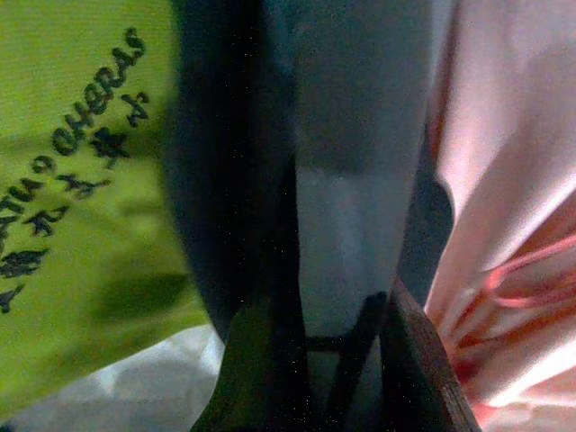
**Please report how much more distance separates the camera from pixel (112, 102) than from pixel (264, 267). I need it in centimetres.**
Approximately 13.6 centimetres

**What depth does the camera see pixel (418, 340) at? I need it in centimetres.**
Approximately 6.2 centimetres

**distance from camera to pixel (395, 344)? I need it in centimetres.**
Approximately 6.1 centimetres

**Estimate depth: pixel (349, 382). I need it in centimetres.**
Approximately 6.1 centimetres

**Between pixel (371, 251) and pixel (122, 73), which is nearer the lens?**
Pixel (371, 251)

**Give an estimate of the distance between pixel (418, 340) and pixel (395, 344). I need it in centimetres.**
Approximately 0.4 centimetres

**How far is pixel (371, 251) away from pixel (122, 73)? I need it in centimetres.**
Approximately 19.0 centimetres

